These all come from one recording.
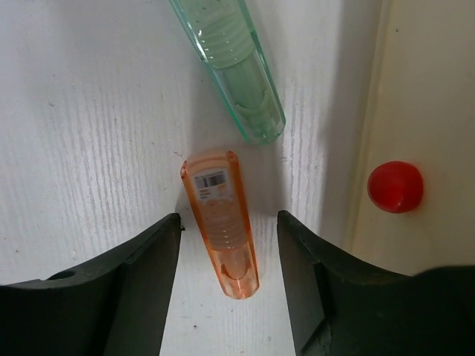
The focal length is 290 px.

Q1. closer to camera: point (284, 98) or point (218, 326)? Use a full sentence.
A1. Looking at point (284, 98) and point (218, 326), the camera sits closer to point (284, 98).

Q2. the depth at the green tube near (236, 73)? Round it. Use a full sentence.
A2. The camera sees the green tube near (236, 73) at a depth of 5 inches.

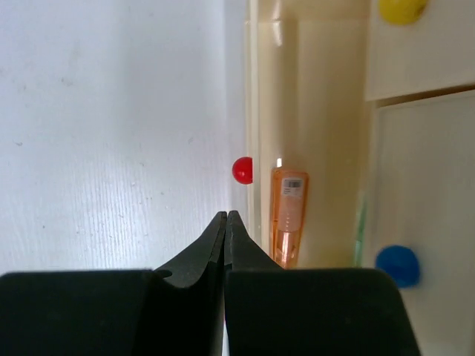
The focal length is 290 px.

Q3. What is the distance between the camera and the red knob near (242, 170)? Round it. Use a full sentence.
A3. Relative to the camera, the red knob near (242, 170) sits at a depth of 8 inches.

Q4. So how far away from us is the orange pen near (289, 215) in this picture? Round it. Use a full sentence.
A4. The orange pen near (289, 215) is at a depth of 9 inches.

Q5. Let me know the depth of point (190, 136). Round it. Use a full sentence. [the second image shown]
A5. Point (190, 136) has a depth from the camera of 9 inches.

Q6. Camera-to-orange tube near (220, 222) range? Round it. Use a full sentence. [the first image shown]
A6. The camera is separated from the orange tube near (220, 222) by 5 inches.

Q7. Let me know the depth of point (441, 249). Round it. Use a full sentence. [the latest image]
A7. Along the camera's viewing axis, point (441, 249) is 4 inches out.

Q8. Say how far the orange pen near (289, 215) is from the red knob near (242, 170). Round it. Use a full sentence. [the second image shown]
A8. The orange pen near (289, 215) and the red knob near (242, 170) are 2 inches apart.

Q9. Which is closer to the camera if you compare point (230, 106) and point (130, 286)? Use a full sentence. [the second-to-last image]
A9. Of the two, point (230, 106) and point (130, 286), the one nearest the camera is point (130, 286).

